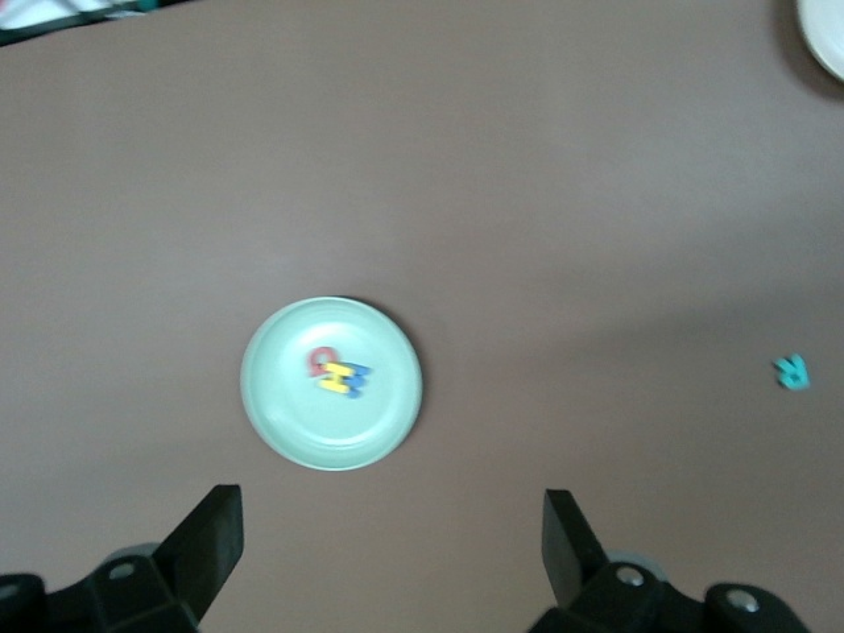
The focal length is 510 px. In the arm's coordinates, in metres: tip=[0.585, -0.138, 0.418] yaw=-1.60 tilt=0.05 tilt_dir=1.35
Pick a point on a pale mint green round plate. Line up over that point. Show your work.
Pale mint green round plate: pixel (330, 375)
Where the gripper would land: (434, 346)
Offset right in the image ≈ -0.120 m
Offset up in the image ≈ -0.030 m
Image right, in the arm's axes = (cos(yaw), sin(yaw)) = (cos(-1.60), sin(-1.60)) = (-0.029, -1.000)
Image up, in the arm's axes = (-sin(yaw), cos(yaw)) = (1.000, -0.029)
Move = offset right * image right + offset up * image up = -0.120 * (-0.029, -1.000) + (-0.030) * (1.000, -0.029) = (-0.027, 0.121) m
Target = tip + move = (0.585, -0.138) + (-0.027, 0.121) = (0.558, -0.017) m
Distance to move = sqrt((-0.027)^2 + 0.121^2) = 0.124 m
Lined up before moving (within 0.02 m)? 0.124 >= 0.02, so no
